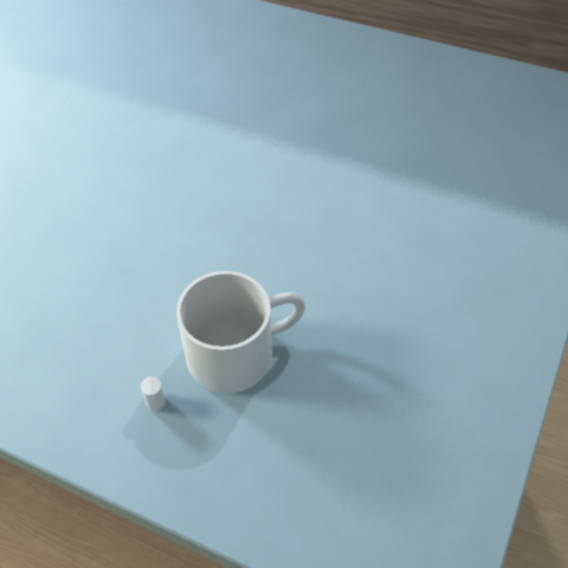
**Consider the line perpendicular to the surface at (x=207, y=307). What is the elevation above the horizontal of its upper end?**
0°

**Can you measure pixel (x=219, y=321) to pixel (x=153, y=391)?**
110 millimetres

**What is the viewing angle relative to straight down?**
35°

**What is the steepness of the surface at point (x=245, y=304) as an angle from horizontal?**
90°

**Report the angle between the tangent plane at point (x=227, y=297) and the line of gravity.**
0°

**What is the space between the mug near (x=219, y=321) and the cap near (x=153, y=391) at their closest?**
34 millimetres

